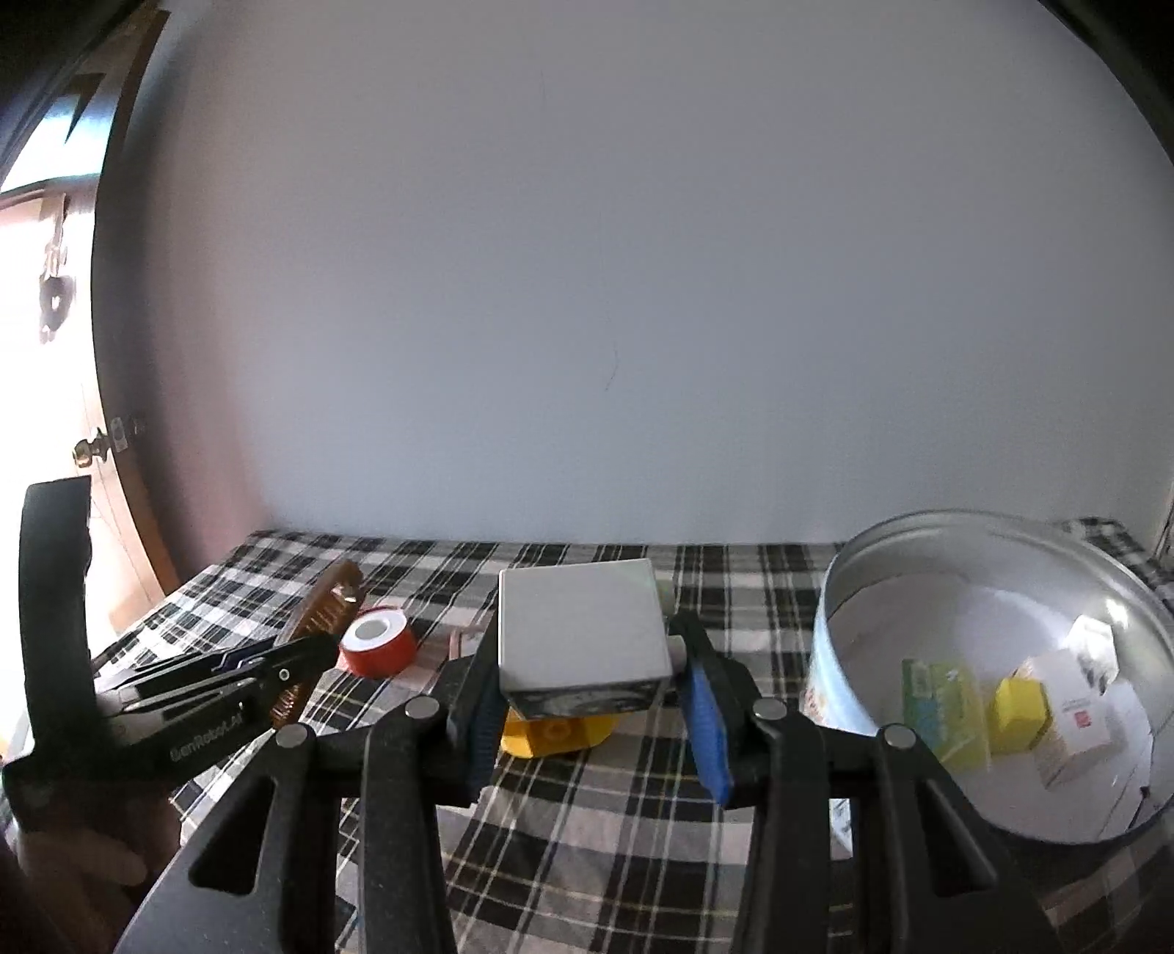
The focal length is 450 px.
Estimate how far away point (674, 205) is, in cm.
26.8
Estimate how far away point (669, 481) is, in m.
0.359
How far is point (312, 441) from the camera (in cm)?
43.1
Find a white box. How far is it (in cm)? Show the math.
Location: (580, 630)
Edge pixels: (499, 645), (665, 633)
Size in pixels = √((665 - 499)² + (645 - 633)²) = 166 px
Physical size ≈ 3.7 cm
Depth = focal length · physical size / size in pixels = 450 · 3.7 / 166 = 10.0 cm
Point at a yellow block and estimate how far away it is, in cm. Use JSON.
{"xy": [523, 737], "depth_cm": 18.5}
